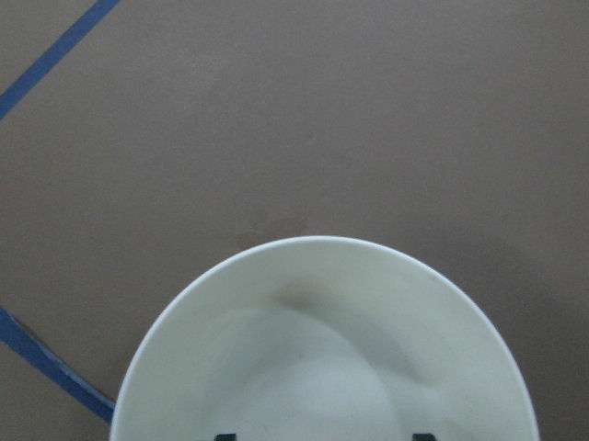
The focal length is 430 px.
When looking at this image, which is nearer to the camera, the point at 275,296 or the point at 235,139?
the point at 275,296

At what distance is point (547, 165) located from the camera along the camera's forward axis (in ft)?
0.663

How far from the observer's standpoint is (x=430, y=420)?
15.9 centimetres

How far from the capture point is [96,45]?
8.57 inches

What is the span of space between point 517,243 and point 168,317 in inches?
5.94

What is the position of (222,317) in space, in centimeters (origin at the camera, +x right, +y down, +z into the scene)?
(-2.7, 3.5, 15.6)

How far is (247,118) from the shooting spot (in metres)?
0.206

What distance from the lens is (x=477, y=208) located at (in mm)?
195

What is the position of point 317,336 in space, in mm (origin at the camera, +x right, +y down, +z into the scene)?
(9, 46, 174)

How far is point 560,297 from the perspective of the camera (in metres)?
0.183

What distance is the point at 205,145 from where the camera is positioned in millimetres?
201

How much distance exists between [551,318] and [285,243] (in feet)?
0.404

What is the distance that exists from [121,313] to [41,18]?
0.536 feet

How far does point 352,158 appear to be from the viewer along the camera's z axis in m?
0.201

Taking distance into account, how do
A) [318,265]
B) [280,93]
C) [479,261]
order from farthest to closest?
1. [280,93]
2. [479,261]
3. [318,265]

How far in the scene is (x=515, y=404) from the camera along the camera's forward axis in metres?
0.127

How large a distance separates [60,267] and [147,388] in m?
0.080

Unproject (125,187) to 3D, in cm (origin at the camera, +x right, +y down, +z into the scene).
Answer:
(-7.6, -1.6, 19.3)

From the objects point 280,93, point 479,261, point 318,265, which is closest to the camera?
point 318,265

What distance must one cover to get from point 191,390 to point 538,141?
0.628ft

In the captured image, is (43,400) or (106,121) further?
(106,121)

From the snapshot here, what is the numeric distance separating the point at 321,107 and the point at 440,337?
0.393 feet

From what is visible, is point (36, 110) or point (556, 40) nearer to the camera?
point (36, 110)
